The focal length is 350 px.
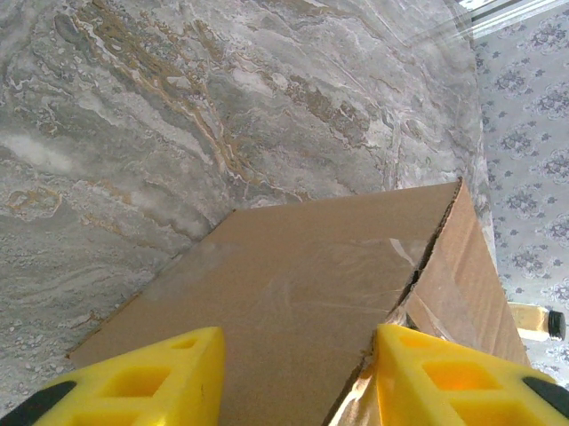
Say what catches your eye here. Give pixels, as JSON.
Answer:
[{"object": "black cap", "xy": [556, 325]}]

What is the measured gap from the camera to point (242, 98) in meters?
0.267

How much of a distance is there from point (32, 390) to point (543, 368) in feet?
2.678

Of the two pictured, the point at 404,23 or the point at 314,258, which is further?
the point at 404,23

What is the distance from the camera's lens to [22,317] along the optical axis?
0.556 feet

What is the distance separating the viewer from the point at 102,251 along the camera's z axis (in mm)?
196

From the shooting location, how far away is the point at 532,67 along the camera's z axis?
2.067 feet

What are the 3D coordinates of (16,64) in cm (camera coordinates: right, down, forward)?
(-13.7, -7.5, 17.3)

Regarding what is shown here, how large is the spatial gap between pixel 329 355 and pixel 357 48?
1.187 ft

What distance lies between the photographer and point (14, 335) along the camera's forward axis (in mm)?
167

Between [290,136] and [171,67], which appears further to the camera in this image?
[290,136]

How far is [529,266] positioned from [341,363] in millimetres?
735

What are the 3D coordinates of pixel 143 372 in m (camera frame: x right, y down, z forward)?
(-0.029, 0.032, 0.070)

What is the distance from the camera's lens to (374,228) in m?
0.135

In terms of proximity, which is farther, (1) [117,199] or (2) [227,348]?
(1) [117,199]

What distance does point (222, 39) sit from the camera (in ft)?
0.846

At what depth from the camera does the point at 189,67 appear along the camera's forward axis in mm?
238
